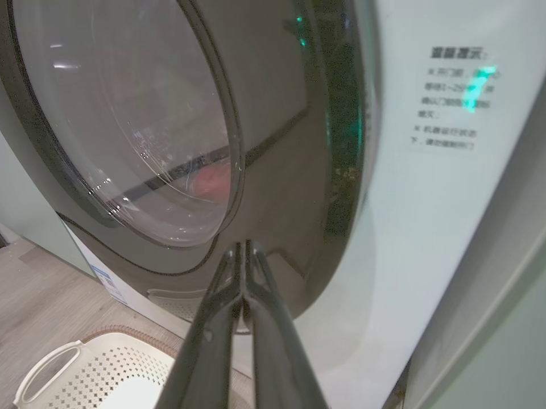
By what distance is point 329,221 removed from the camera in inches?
6.44

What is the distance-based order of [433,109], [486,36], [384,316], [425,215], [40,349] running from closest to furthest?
[486,36] < [433,109] < [425,215] < [384,316] < [40,349]

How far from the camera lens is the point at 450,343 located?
0.262 m

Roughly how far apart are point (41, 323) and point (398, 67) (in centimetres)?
90.5

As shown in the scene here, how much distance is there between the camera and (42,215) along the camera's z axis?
0.558 meters

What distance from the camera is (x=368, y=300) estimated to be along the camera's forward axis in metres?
0.239

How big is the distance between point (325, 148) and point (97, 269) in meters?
0.606

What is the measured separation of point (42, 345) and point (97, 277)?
8.81 inches

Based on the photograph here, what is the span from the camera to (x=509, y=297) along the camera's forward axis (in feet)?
0.646

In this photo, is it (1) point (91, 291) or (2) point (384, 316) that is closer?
(2) point (384, 316)

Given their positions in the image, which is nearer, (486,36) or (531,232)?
(486,36)

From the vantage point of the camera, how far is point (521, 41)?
118 mm

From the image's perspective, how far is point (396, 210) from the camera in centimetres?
18.3

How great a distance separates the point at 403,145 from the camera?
160 millimetres

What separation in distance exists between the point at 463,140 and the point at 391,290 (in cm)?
12.4

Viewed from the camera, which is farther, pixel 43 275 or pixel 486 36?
pixel 43 275

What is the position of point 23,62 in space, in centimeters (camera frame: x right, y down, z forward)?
(-27.7, -15.9, 27.0)

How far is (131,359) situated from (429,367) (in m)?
0.462

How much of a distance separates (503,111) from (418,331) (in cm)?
17.8

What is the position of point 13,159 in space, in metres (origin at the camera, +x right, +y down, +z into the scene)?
(-0.485, -0.085, 0.457)

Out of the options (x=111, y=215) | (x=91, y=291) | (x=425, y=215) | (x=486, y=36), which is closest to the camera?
(x=486, y=36)

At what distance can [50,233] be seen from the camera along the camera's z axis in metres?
0.609

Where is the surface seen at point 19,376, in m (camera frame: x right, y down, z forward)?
(-0.558, 0.384, 0.529)
